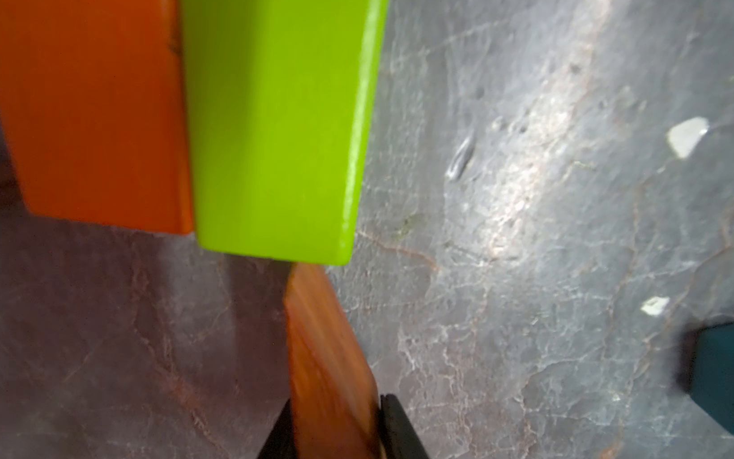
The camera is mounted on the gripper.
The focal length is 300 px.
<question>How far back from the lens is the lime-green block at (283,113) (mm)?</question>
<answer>47 mm</answer>
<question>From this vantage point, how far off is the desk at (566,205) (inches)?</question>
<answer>3 in</answer>
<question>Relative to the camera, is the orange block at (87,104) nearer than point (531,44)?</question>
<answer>yes</answer>
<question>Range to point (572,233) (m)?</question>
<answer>0.09 m</answer>
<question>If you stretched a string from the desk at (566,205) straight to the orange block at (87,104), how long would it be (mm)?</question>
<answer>107 mm</answer>
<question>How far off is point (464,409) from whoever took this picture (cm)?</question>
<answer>11 cm</answer>
